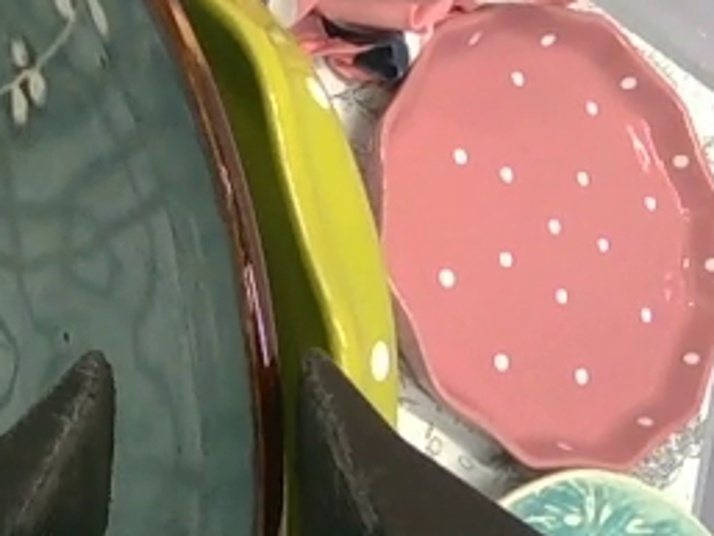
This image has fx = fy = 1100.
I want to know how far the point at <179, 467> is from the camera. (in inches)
6.5 inches.
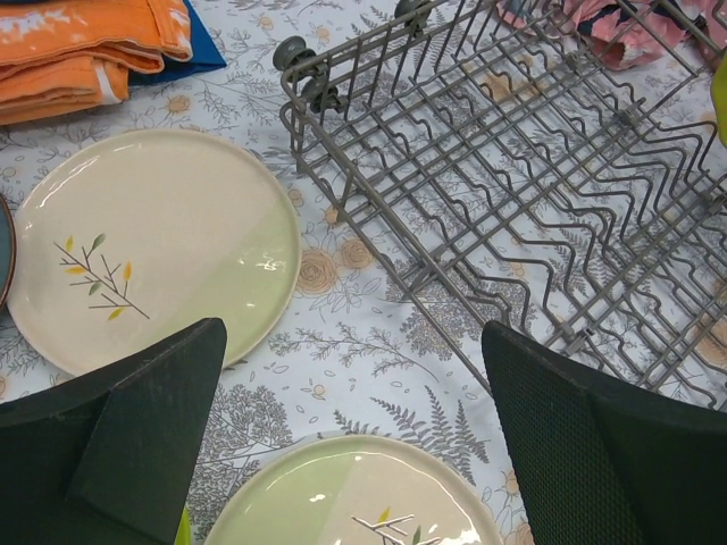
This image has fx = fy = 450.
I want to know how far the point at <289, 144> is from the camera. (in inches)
15.6 inches.
